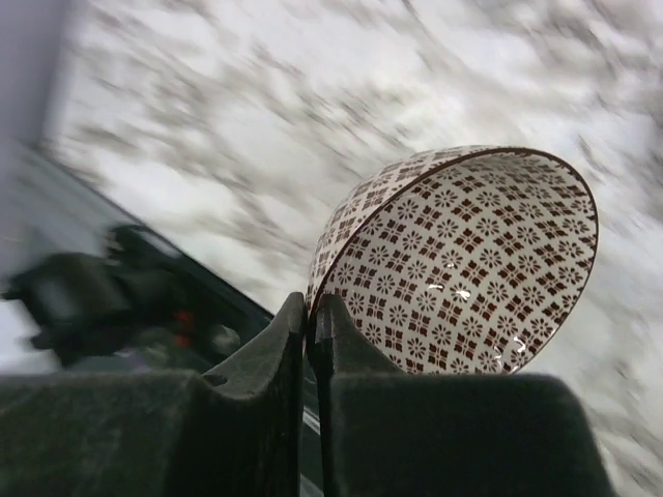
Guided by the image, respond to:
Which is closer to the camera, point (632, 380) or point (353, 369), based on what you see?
point (353, 369)

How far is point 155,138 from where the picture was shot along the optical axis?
42.8cm

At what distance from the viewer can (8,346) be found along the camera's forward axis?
286 mm

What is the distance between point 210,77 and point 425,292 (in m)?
0.315

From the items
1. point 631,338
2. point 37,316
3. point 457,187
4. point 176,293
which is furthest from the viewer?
point 176,293

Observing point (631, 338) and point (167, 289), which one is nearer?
point (631, 338)

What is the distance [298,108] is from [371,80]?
0.068 m

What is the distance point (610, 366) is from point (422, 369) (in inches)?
7.29

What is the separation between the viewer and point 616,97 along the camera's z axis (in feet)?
0.859

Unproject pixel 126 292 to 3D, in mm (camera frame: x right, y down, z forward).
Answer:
(-180, 37, 353)

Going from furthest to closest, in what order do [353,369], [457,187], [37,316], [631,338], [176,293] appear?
[176,293] > [37,316] > [631,338] > [457,187] > [353,369]

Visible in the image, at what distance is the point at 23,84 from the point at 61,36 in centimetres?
7.2

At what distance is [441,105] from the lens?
0.307m

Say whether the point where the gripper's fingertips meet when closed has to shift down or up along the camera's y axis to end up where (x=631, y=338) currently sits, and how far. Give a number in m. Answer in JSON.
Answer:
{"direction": "down", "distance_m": 0.042}

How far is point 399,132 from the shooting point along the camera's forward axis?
323mm

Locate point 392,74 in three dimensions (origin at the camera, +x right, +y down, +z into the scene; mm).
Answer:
(46, -139, 319)

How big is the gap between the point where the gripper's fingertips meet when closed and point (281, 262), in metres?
0.238

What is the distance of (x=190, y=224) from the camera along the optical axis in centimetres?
42.3

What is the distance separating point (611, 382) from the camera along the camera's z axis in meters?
0.283

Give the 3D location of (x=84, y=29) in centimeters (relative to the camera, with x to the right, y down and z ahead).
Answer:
(-27.9, -24.8, 45.2)

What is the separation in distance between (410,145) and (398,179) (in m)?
0.199

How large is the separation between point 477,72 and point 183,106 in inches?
10.97

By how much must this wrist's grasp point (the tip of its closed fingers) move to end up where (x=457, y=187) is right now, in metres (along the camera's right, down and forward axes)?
(0.059, -0.045, 0.022)

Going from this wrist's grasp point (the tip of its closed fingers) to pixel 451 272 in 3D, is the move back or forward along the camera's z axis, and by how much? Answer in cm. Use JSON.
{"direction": "forward", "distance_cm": 4.4}

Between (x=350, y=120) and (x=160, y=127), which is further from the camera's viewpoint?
(x=160, y=127)

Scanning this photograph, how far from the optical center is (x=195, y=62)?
395 millimetres

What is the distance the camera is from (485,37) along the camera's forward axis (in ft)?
0.948
